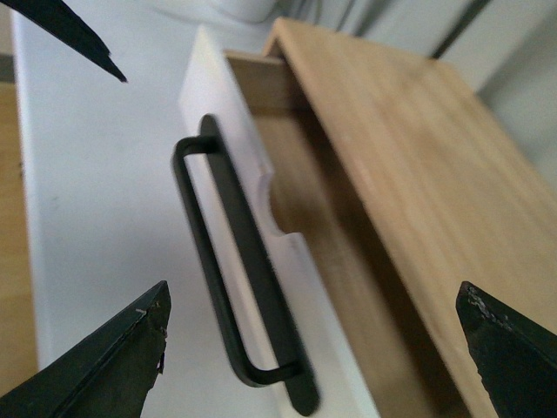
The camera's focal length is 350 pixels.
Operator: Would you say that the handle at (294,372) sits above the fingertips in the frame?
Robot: No
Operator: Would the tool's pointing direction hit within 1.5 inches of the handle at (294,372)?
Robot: No
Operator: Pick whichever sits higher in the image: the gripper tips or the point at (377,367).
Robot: The gripper tips
